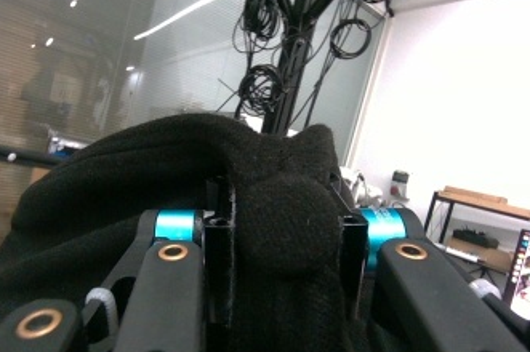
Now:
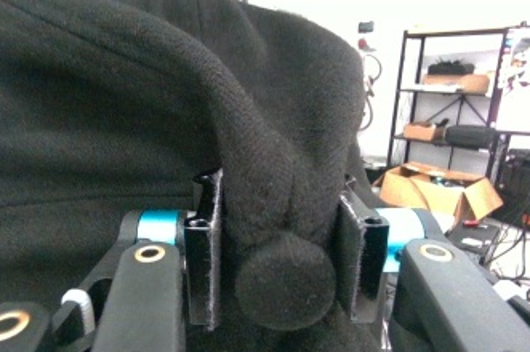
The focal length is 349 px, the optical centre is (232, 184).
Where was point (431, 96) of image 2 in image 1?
[452, 259]
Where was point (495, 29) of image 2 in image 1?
[521, 216]
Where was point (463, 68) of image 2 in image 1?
[487, 241]
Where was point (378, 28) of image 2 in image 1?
[411, 180]
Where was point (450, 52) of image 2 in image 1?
[477, 222]
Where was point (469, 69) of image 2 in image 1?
[493, 244]
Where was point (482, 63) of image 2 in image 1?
[506, 242]
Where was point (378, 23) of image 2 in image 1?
[413, 175]
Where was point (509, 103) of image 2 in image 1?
[522, 299]
